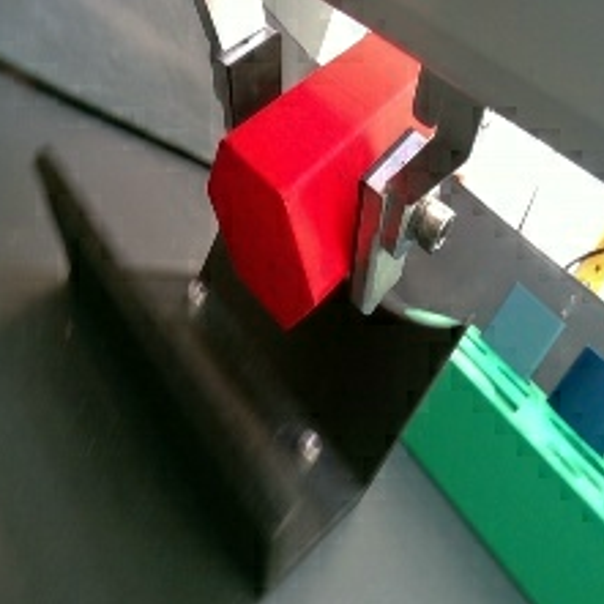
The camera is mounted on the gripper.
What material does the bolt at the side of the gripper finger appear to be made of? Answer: Metal
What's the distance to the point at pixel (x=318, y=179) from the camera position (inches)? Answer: 4.3
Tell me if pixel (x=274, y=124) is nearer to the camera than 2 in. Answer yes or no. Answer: No.
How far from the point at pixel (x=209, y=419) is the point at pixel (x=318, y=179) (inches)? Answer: 2.0
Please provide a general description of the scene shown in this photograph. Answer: A close view shows a faceted block between metallic fingers, above a dark, angled bracket-like piece on a grey surface. To the right is a long green object with slots, with blue flat pieces near it. The background includes bright white areas and a small patch of yellow.
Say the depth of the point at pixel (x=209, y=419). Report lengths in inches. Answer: 3.9
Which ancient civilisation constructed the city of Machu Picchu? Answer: The Inca civilisation
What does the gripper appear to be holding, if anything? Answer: A red faceted block
